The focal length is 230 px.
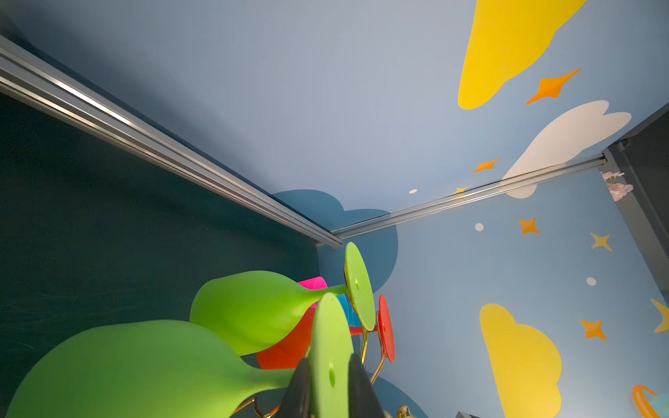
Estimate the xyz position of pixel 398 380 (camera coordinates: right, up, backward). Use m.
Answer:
(0.233, -0.468, -0.797)

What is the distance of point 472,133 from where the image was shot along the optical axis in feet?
1.563

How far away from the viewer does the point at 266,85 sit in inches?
11.88

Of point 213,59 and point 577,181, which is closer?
point 213,59

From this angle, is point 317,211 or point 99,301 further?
point 317,211

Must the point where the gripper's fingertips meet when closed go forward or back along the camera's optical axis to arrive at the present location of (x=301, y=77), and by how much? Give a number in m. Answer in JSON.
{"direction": "forward", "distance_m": 0.205}

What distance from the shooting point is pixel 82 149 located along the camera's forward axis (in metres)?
0.289

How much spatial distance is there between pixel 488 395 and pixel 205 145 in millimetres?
952

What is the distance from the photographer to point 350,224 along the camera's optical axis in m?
0.925

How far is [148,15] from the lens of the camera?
217mm

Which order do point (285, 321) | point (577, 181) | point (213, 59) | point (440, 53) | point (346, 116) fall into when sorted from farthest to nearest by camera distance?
point (577, 181)
point (346, 116)
point (440, 53)
point (213, 59)
point (285, 321)

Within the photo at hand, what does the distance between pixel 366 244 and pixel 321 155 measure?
1.685ft

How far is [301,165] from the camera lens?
19.22 inches

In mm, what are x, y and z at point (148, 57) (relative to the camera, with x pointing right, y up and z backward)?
(-191, 173, -249)

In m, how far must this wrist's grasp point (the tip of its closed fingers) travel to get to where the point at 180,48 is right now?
0.317

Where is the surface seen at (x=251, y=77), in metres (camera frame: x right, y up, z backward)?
(-0.096, 0.177, -0.289)

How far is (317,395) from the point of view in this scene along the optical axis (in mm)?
76

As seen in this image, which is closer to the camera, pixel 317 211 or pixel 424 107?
pixel 424 107

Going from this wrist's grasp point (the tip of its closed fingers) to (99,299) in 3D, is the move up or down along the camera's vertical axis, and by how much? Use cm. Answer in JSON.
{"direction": "down", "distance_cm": 2.1}

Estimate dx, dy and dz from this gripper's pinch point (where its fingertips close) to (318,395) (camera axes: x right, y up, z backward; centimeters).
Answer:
(-0.3, 0.2, 1.9)

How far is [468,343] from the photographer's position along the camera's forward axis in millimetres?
741

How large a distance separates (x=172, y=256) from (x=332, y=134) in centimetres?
32.0

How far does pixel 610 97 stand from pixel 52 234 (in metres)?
0.867

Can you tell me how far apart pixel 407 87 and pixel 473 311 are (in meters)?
0.687

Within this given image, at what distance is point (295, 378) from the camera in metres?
0.080

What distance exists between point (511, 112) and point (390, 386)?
2.616 feet

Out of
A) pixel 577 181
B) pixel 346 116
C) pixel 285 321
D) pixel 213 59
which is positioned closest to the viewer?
pixel 285 321
